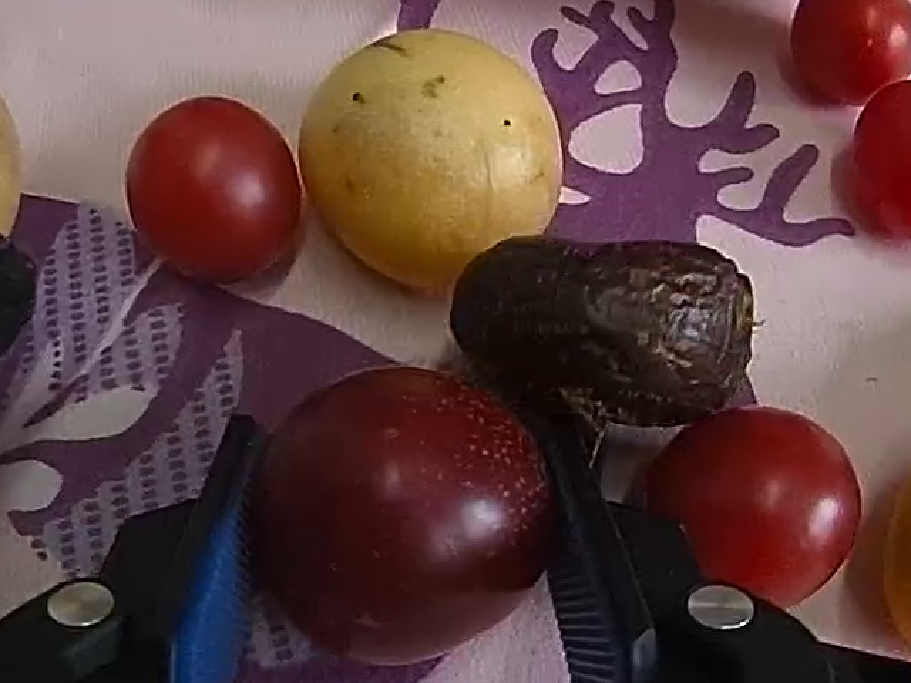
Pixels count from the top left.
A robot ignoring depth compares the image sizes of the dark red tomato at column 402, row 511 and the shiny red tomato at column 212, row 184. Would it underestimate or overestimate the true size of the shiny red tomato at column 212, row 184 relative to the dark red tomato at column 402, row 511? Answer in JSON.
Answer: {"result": "underestimate"}
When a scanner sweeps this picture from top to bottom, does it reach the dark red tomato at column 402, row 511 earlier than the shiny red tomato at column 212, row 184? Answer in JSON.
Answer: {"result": "no"}
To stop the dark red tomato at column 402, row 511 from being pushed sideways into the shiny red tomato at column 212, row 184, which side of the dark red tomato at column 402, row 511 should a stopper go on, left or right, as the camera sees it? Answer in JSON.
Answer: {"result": "left"}
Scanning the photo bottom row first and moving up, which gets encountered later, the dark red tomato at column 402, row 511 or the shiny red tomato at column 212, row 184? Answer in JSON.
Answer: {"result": "the shiny red tomato"}
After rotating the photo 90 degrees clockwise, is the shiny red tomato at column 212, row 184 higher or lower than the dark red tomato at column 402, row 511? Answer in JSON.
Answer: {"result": "higher"}
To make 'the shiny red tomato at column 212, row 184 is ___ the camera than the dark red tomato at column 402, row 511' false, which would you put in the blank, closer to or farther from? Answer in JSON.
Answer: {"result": "closer to"}
